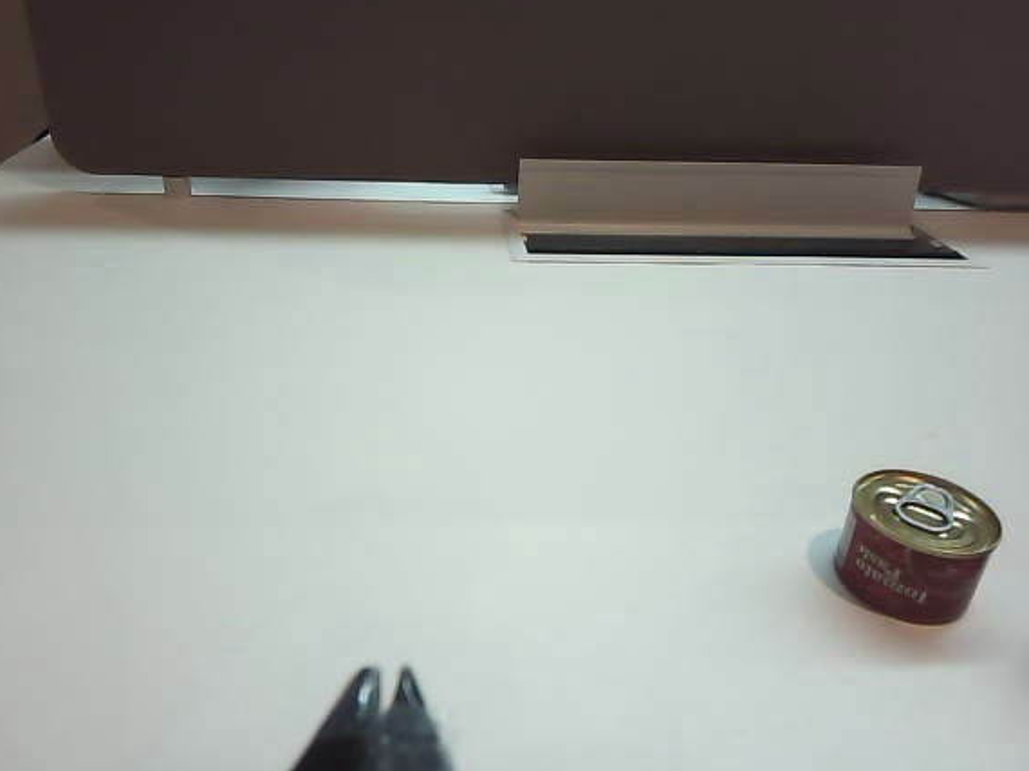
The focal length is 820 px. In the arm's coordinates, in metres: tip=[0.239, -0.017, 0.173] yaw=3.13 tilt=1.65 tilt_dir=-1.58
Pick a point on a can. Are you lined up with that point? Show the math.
Can: pixel (917, 540)
Where the gripper would land, going straight down: below the picture
Offset right in the picture ≈ 0.183 m
Offset up in the picture ≈ 0.194 m
Picture right, in the arm's axes = (cos(yaw), sin(yaw)) = (cos(3.13), sin(3.13)) = (-1.000, 0.012)
Picture up, in the arm's axes = (-sin(yaw), cos(yaw)) = (-0.012, -1.000)
Move = offset right · picture right + offset up · picture up = 0.183 · (-1.000, 0.012) + 0.194 · (-0.012, -1.000) = (-0.185, -0.192) m
Target = tip + move = (0.239, -0.017) + (-0.185, -0.192) = (0.054, -0.209) m
Length of the move = √((-0.185)² + (-0.192)²) = 0.267 m
Lined up (within 0.02 m)? 0.267 ≥ 0.02, so no
